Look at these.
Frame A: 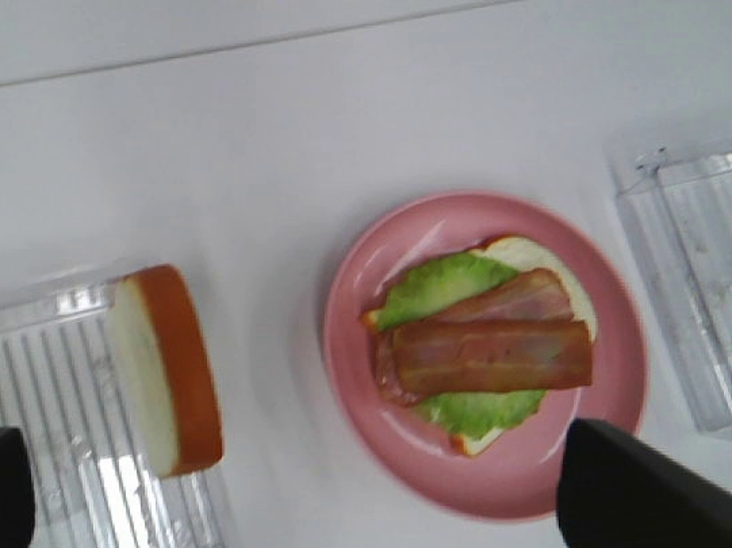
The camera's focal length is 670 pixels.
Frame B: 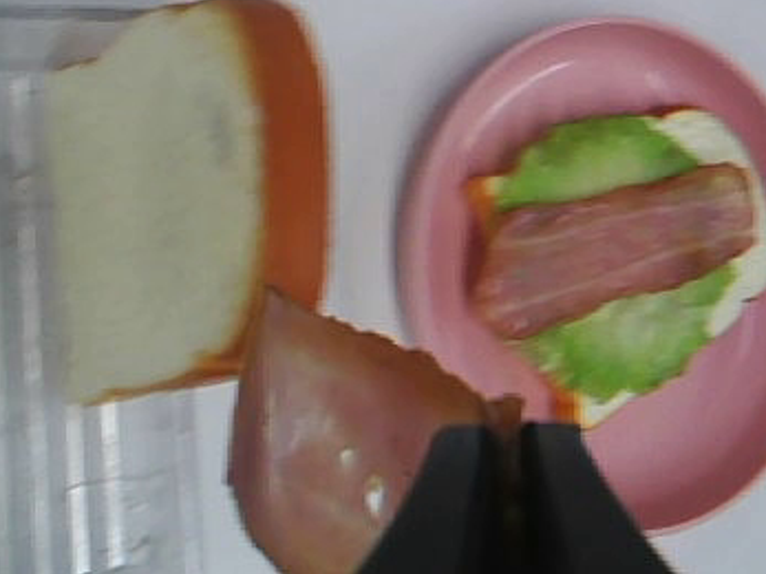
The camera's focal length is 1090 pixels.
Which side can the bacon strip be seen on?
right
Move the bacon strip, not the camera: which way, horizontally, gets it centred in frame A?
left
